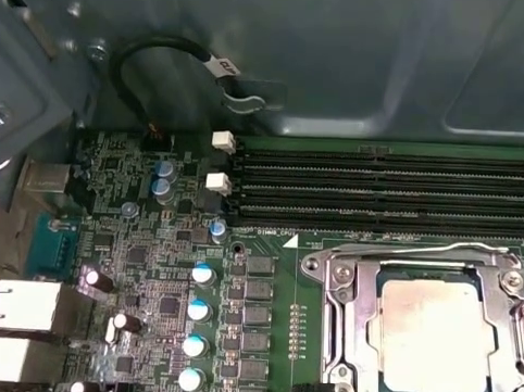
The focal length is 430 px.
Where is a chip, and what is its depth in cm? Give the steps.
Location: (252, 368)
Endpoints: (239, 370), (267, 370)
Span in pixels = 267 - 239 = 28 px
Real span ≈ 1.1 cm
Distance = focal length · real span / span in pixels = 430 · 1.1 / 28 = 16.9 cm
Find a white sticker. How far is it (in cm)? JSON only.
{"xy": [219, 66], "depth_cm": 16.7}
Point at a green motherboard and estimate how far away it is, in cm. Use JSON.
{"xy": [149, 251], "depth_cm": 18.7}
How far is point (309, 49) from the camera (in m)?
0.158
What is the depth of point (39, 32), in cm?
12.9
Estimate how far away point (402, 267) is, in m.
0.180
